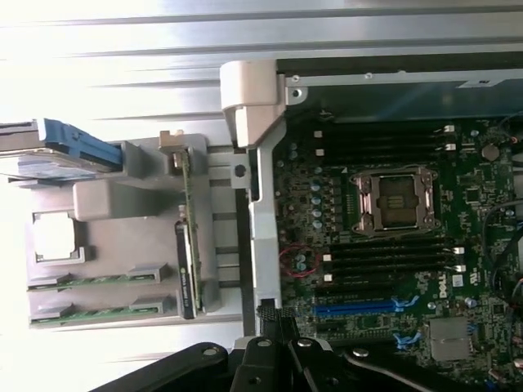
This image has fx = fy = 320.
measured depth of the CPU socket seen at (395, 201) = 36.3 centimetres
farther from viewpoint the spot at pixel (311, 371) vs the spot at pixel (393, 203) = the spot at pixel (393, 203)
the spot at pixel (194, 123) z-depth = 38.1 centimetres
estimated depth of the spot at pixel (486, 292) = 36.7 centimetres
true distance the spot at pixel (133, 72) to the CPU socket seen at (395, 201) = 34.2 centimetres
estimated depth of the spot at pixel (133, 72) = 38.1 centimetres
